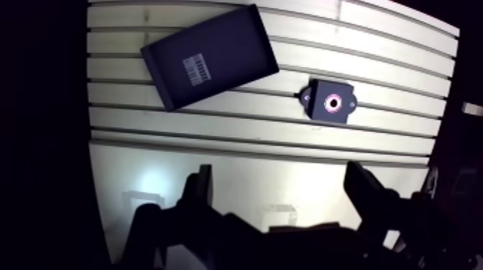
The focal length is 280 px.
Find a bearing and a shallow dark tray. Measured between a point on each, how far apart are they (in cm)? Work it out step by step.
Bearing: at (332, 102), depth: about 48.7 cm
Shallow dark tray: at (208, 65), depth: about 47.4 cm
Offset in the image plane: about 23.5 cm
Depth offset = 48.7 - 47.4 = 1.3 cm
Straight-line distance = sqrt(offset in the image plane^2 + depth offset^2) = sqrt(23.5^2 + 1.3^2) = 23.5 cm
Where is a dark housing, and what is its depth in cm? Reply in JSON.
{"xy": [317, 108], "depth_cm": 48.6}
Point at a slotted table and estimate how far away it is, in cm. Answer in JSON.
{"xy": [215, 146], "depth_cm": 54.0}
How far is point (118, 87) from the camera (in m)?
0.49
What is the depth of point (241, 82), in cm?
47.1
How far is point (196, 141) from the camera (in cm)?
53.5
